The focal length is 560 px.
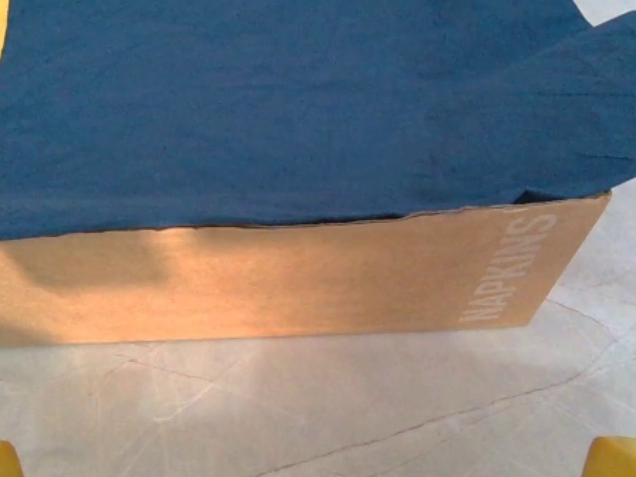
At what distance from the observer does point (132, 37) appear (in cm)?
20.3

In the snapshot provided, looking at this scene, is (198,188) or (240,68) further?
(240,68)

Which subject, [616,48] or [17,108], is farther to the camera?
[17,108]

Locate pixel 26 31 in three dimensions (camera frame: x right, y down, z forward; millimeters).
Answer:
(-107, -76, 203)

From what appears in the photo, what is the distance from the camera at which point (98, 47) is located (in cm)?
19.9

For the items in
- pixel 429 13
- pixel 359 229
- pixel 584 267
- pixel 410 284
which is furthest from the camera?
pixel 429 13

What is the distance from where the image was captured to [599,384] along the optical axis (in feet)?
0.531

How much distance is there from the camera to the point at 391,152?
173 mm

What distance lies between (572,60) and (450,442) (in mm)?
109

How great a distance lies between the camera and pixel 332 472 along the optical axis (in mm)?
141

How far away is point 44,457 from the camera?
139 millimetres

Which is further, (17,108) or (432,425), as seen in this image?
(17,108)

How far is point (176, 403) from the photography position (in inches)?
5.91

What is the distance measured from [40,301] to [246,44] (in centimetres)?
11.9

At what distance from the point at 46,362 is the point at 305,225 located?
9.2 centimetres

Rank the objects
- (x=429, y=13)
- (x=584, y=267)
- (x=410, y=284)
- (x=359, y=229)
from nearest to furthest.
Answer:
(x=359, y=229), (x=410, y=284), (x=584, y=267), (x=429, y=13)

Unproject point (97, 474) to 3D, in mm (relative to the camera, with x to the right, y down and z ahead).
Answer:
(-56, 60, 137)

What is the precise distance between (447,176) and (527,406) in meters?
0.068

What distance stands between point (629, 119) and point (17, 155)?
0.547ft

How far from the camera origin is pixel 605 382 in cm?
16.2

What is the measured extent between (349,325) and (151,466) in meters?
0.066

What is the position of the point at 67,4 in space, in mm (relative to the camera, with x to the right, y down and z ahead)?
(-96, -89, 212)

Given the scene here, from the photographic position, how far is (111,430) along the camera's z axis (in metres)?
0.144
